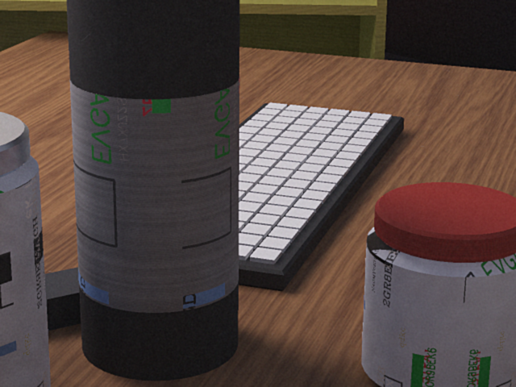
Operator: How much distance separates the camera from the jar at pixel (441, 288)? (in mm) Reply in plain English.
Robot: The camera is separated from the jar at pixel (441, 288) by 596 mm.
Operator: Roughly how far is the jar at pixel (441, 288) from point (215, 310) in the actual scene? (in mm) Reply in plain English.
Robot: The real-world distance between the jar at pixel (441, 288) and point (215, 310) is approximately 126 mm.
Operator: farther from camera: point (367, 147) than point (226, 347)?
Robot: yep
Operator: depth of point (79, 309)
(in mm) Reply in plain English.
Robot: The depth at point (79, 309) is 709 mm.
Operator: Which is closest to the camera between point (160, 156) and point (298, 146)? Reply in plain English.
Robot: Of point (160, 156) and point (298, 146), the shallower in depth is point (160, 156).
Operator: hey which is further back, point (53, 243) or point (215, 310)
Reply in plain English.
Robot: Comparing point (53, 243) with point (215, 310), the object at greater depth is point (53, 243).
Operator: How far off is point (160, 156) from point (226, 347)? (in mm) Reply in plain English.
Robot: From point (226, 347) to point (160, 156) it is 124 mm.
